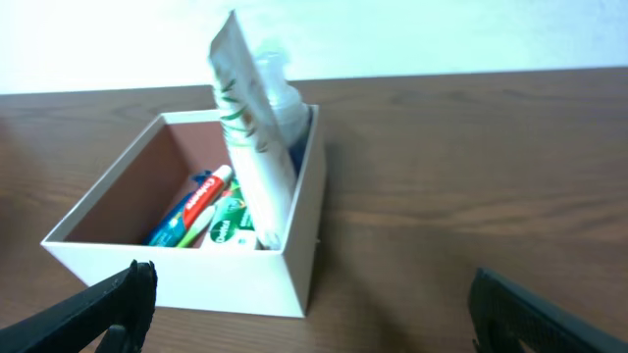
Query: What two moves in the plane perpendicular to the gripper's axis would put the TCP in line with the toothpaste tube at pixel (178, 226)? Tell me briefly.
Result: The gripper should go 5.6 in left and 4.6 in down.
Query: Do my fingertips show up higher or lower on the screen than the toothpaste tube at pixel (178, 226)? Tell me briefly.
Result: The fingertips are lower in the photo.
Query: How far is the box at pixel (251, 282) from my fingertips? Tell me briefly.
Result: Around 5.7 in, I'd say.
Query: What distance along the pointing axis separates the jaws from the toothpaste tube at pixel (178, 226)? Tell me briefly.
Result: About 8.3 in.
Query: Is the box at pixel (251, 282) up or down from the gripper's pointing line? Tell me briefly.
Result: It's down.
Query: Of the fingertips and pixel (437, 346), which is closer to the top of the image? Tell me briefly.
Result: The fingertips are nearer the top of the image than pixel (437, 346).
